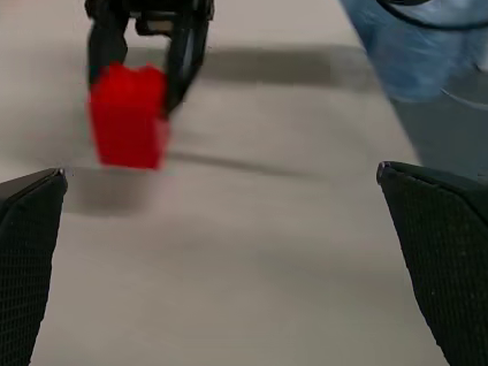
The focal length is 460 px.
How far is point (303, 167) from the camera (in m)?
0.26
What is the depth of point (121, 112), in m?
0.21
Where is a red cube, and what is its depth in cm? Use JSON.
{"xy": [126, 100], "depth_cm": 20.7}
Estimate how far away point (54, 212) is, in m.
0.09
